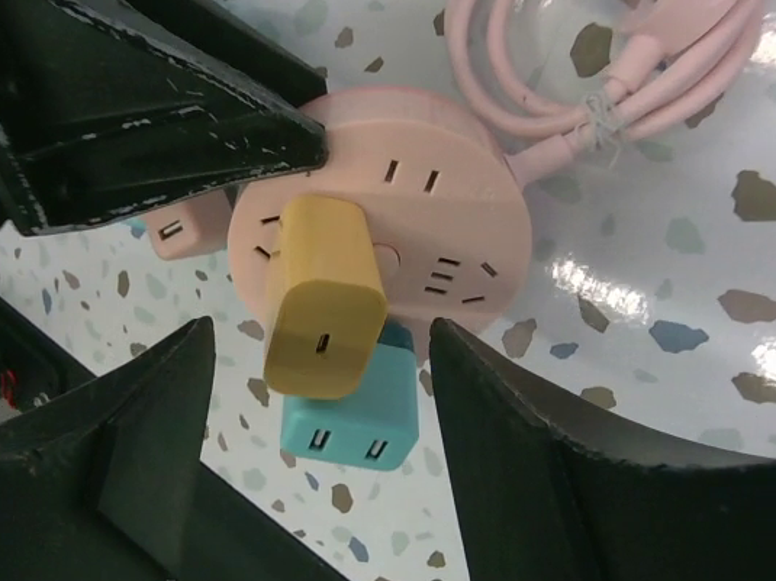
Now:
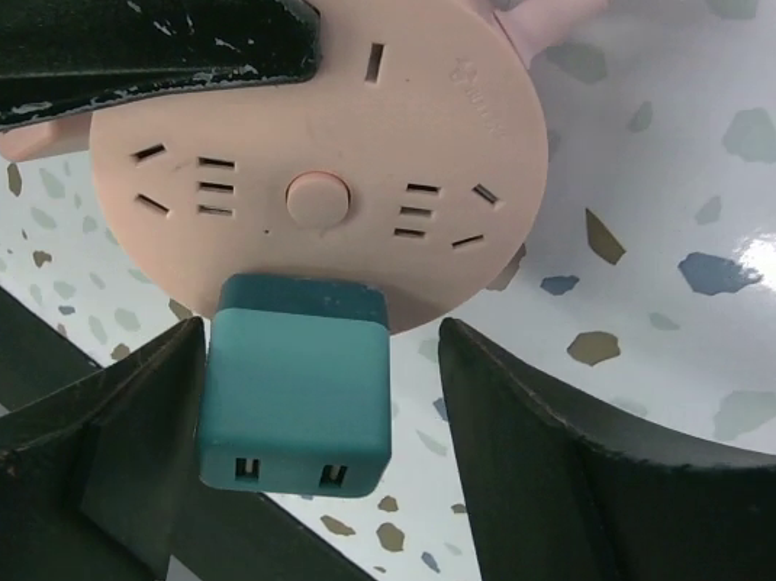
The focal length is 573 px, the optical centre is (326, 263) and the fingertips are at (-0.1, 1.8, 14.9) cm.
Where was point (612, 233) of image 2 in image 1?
[599, 309]
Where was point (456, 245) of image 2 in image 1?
[465, 302]
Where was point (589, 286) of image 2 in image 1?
[586, 350]
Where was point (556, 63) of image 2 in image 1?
[546, 190]
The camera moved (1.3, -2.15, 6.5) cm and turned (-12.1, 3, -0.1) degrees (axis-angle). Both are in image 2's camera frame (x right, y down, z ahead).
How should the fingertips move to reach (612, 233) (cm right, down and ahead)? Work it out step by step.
Same point in image 1: (599, 309)
Lens distortion: small
Corrected for the turn = (599, 309) rotated by (12.1, -3, 0.1) degrees = (564, 188)
Parallax in x = 564 - 612 = -48 px
Pixels from centre = 564 - 326 = 238 px
Depth = (focal length * move right - pixels from centre * move ahead) / parallax = (573 * 1.3 - 238 * 6.5) / (-48) = (744.9 - 1547) / (-48) = -802.1 / (-48) = 16.7 cm
Right of the camera = (x - centre x) * depth / focal length = (612 - 326) * 16.7 / 573 = 8.3 cm
Down from the camera = (y - centre y) * depth / focal length = (233 - 263) * 16.7 / 573 = -0.9 cm
From the fingertips = (right, down, depth) - fingertips = (8.3, -0.9, 16.7) - (-0.1, 1.8, 14.9) = (8.4, -2.7, 1.8) cm
Would the fingertips close on that exact spot? no
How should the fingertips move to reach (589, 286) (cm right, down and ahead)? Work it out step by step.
Same point in image 1: (586, 350)
Lens distortion: small
Corrected for the turn = (586, 350) rotated by (12.1, -3, 0.1) degrees = (548, 228)
Parallax in y = 228 - 286 = -58 px
Pixels from centre = 228 - 263 = -35 px
Depth = (focal length * move down - pixels from centre * move ahead) / parallax = (573 * (-2.15) - (-35) * 6.5) / (-58) = (-1231.95 - (-227.5)) / (-58) = -1004.45 / (-58) = 17.3 cm
Right of the camera = (x - centre x) * depth / focal length = (589 - 326) * 17.3 / 573 = 7.9 cm
Down from the camera = (y - centre y) * depth / focal length = (286 - 263) * 17.3 / 573 = 0.7 cm
From the fingertips = (right, down, depth) - fingertips = (7.9, 0.7, 17.3) - (-0.1, 1.8, 14.9) = (8.0, -1.1, 2.4) cm
Would the fingertips close on that exact spot? no
